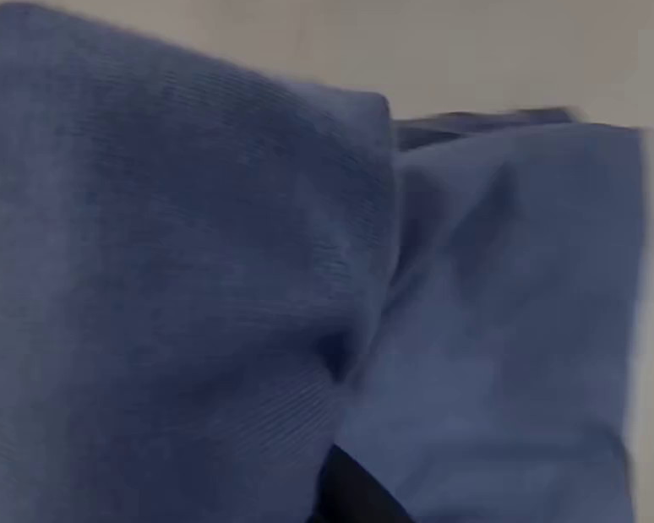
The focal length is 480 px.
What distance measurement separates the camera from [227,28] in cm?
16.3

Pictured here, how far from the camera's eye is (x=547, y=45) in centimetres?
22.4

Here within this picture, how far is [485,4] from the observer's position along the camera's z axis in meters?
0.20

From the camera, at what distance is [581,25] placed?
231 millimetres
